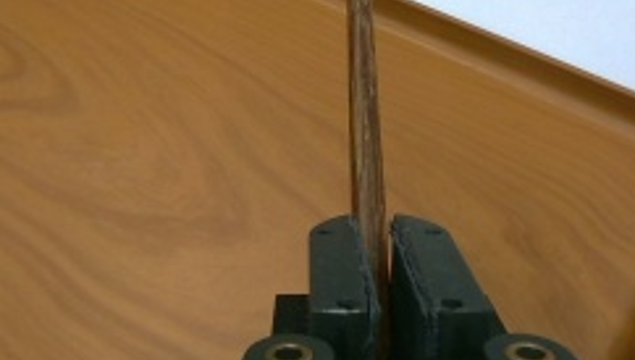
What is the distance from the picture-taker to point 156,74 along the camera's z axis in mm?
245

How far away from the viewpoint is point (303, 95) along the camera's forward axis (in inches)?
9.21

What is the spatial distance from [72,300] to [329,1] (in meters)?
0.173

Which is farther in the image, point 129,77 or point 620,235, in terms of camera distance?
point 129,77

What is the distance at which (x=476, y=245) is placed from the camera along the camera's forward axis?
0.188 meters

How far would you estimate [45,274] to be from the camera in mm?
187

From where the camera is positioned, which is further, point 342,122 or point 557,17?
point 557,17

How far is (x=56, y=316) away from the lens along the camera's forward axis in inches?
6.99

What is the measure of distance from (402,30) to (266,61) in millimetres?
61

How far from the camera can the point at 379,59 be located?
24.6cm

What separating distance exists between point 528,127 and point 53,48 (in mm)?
206

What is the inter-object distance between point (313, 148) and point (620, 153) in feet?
0.373

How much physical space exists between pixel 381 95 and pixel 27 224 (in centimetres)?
14.1

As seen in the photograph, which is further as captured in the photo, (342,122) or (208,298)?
(342,122)

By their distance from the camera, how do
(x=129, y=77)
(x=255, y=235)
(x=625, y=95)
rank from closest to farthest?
(x=255, y=235), (x=625, y=95), (x=129, y=77)

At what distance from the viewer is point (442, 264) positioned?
0.290ft

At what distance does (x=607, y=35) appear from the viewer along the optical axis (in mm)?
256

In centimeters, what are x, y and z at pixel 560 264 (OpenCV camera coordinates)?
(7.9, 2.7, 18.2)

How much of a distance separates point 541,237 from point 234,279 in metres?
0.103

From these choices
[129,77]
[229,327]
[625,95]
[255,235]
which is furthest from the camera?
[129,77]

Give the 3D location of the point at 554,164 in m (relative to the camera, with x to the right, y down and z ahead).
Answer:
(0.087, -0.006, 0.208)

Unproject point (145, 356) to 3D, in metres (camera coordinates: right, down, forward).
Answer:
(-0.052, 0.053, 0.168)

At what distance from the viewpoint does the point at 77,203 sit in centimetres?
20.5
